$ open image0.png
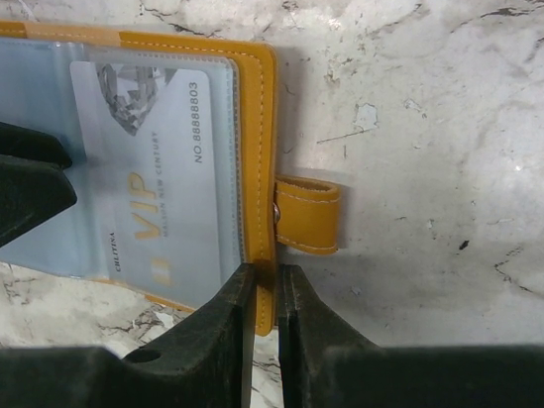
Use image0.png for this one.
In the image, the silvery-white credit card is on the left.
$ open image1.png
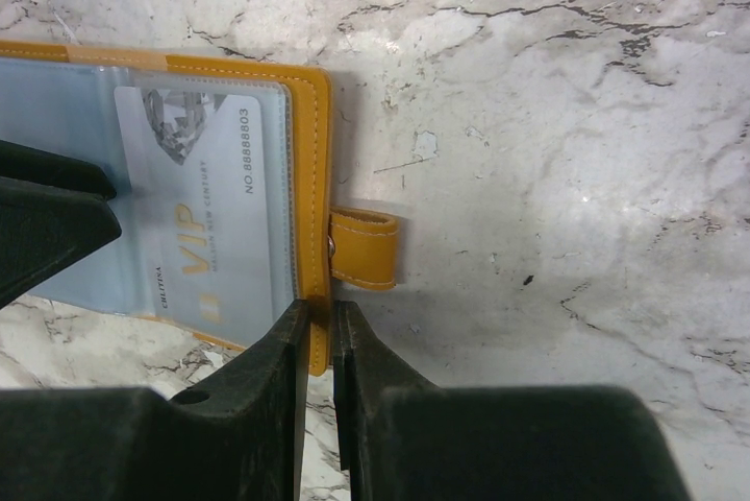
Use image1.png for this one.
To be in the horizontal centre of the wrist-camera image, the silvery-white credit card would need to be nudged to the right.
